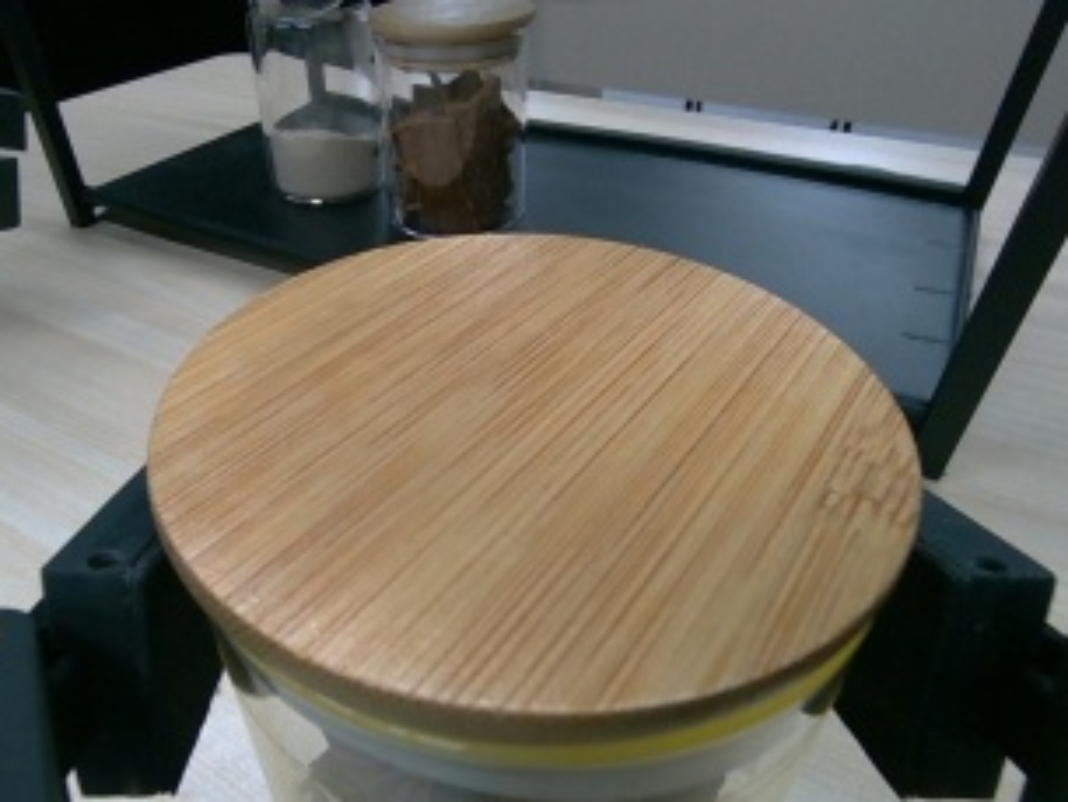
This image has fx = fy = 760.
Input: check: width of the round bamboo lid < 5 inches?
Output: Yes.
